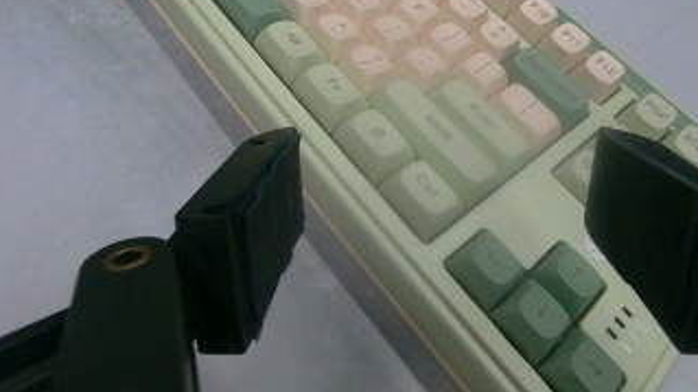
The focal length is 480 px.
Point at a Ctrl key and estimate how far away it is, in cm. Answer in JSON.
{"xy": [423, 200], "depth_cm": 14.3}
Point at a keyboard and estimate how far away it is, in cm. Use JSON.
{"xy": [384, 44], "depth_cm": 18.0}
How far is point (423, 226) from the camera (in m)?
0.142
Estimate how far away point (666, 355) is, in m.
0.142
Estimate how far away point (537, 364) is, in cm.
12.9
